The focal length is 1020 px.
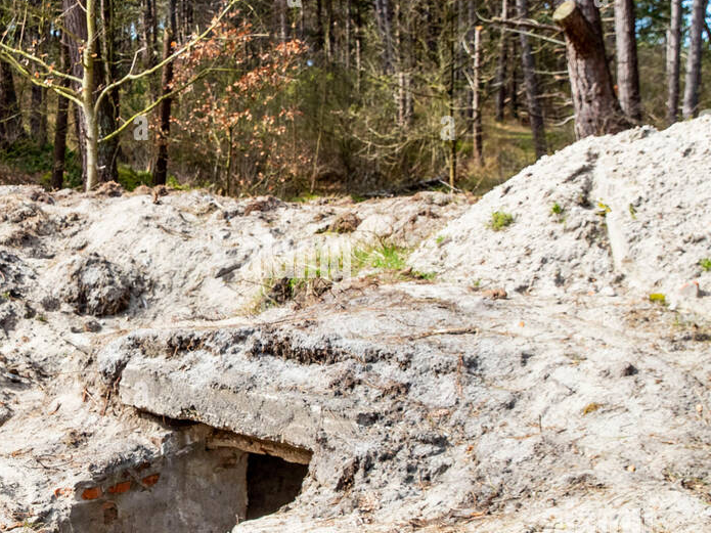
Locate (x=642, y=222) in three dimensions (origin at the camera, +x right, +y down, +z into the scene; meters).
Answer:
(2.02, -0.31, 7.36)

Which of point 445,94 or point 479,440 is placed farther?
point 445,94

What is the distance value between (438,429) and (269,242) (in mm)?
3474

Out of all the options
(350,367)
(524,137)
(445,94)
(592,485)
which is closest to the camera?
(592,485)

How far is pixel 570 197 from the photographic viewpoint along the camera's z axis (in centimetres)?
776

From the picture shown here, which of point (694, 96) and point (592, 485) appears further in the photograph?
point (694, 96)

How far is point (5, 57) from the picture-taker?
11290 mm

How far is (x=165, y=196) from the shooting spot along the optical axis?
9953 mm

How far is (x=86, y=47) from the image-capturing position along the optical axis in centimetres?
1157

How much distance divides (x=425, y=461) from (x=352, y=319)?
1.29 metres

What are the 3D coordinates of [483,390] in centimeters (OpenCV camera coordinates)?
(72, 70, 579)

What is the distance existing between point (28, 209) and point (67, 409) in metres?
3.27

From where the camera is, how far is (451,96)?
2386 centimetres

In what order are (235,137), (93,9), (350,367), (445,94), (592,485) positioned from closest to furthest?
1. (592,485)
2. (350,367)
3. (93,9)
4. (235,137)
5. (445,94)

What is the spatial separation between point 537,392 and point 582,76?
486 centimetres

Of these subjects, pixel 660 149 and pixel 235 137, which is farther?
pixel 235 137

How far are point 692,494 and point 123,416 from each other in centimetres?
354

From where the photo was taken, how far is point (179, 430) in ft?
21.2

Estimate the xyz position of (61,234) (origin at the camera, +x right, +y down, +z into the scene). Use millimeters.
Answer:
(-2722, -295, 9330)

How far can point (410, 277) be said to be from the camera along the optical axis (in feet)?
25.2

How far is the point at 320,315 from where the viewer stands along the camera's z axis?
6.72m

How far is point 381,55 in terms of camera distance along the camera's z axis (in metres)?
29.9

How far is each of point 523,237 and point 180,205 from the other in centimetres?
364
